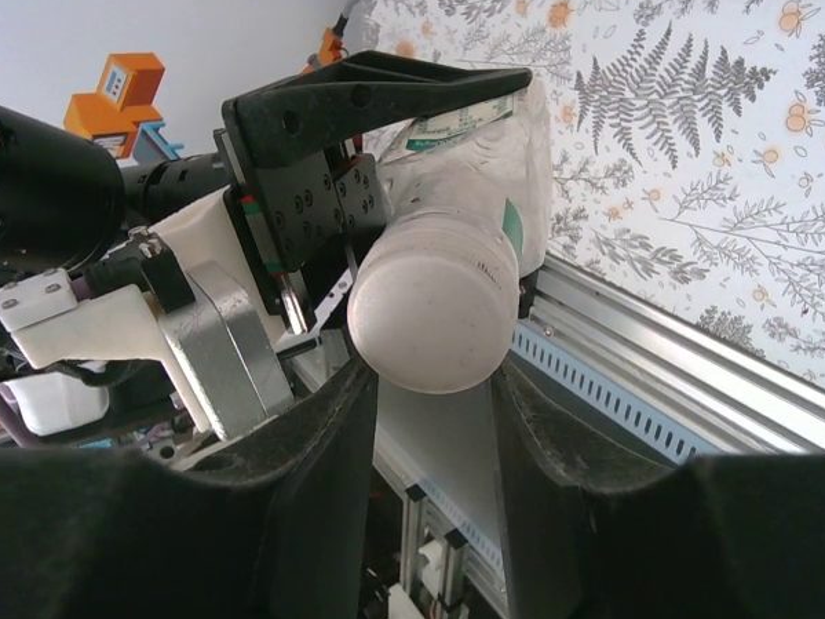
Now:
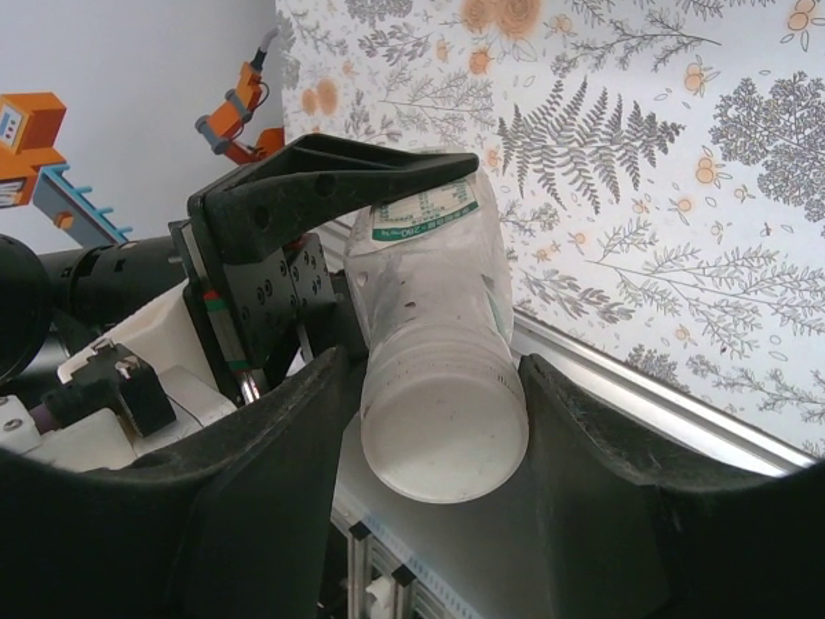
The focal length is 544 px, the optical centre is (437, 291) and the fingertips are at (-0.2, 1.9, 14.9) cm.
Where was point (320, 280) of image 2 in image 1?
[372, 200]
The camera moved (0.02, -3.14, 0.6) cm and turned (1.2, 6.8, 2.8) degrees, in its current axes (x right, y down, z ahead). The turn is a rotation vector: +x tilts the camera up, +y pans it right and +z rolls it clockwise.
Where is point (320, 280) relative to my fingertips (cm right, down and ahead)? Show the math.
In image 1: (372, 200)
Lens distortion: small
Corrected for the turn = (372, 200) rotated by (-1.2, -6.8, -2.8) degrees = (301, 215)
Shift in y = 215 - 280 = -65 px
Pixels from centre = 215 - 291 = -76 px
Depth = (focal length × move down - pixels from centre × move ahead) / shift = (544 × (-3.14) - (-76) × 0.6) / (-65) = (-1708.16 - (-45.6)) / (-65) = -1662.56 / (-65) = 25.6 cm
Right of the camera = (x - centre x) × depth / focal length = (320 - 437) × 25.6 / 544 = -5.5 cm
Down from the camera = (y - centre y) × depth / focal length = (280 - 291) × 25.6 / 544 = -0.5 cm
Offset = (right, down, depth) - fingertips = (-5.5, -0.5, 25.6) - (-0.2, 1.9, 14.9) = (-5.3, -2.4, 10.7) cm
If I closed now, would that point be between the fingertips? no
